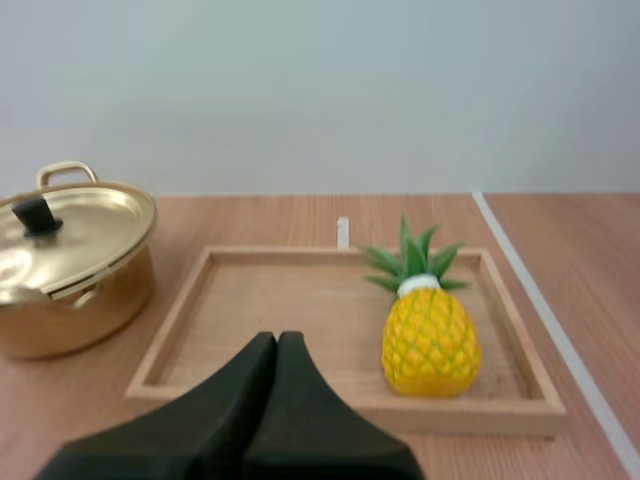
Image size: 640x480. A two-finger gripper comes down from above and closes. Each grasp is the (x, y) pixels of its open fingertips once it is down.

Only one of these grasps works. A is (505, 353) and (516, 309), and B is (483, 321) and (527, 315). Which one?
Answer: B

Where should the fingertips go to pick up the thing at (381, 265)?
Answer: [[359, 312], [489, 322]]

